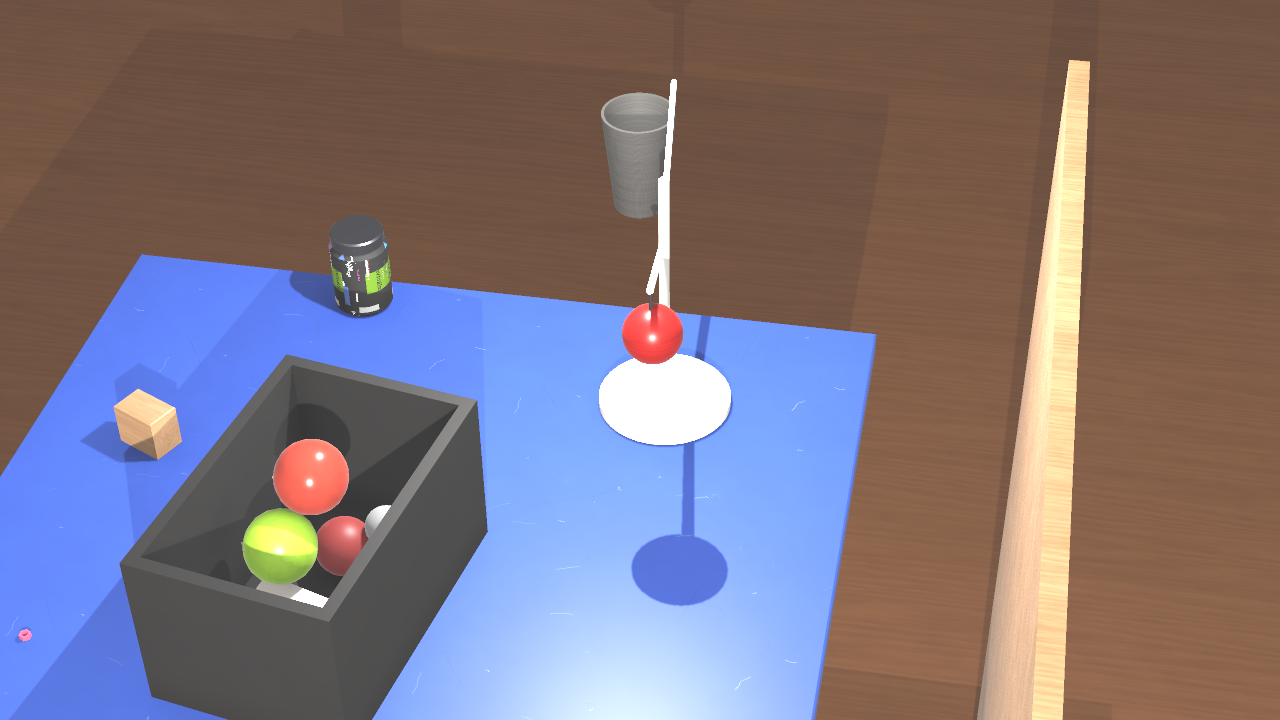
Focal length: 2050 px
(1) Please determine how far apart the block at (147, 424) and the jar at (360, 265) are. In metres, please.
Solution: Close to 0.30 m.
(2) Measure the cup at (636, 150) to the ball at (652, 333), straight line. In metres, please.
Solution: Around 0.29 m, point to point.
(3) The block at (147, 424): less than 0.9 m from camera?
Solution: No.
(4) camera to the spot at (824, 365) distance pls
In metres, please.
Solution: Depth: 2.21 m.
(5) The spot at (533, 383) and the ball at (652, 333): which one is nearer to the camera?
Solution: I'd say the ball at (652, 333).
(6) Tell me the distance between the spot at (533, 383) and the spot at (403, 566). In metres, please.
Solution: Close to 0.41 m.
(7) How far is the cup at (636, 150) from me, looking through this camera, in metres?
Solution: It's 2.08 m away.
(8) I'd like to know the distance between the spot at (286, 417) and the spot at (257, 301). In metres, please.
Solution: Approximately 0.37 m.
